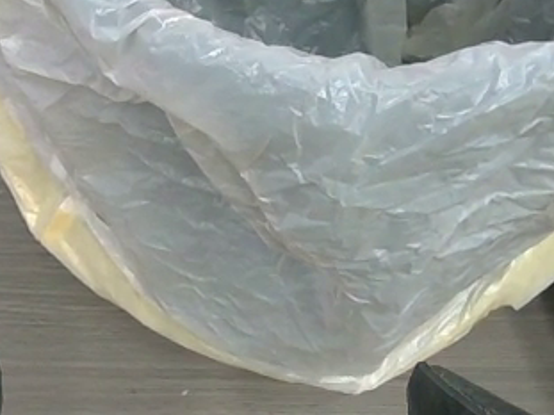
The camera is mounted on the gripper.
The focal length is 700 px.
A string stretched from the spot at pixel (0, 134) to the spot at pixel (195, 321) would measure 13.9 cm.
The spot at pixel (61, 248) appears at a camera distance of 34.6 cm.
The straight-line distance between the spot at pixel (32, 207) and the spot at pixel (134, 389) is 12.3 cm.
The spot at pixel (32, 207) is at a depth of 35.0 cm.
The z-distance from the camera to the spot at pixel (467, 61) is 16.3 cm.
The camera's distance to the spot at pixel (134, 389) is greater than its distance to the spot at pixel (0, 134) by 5.5 cm.
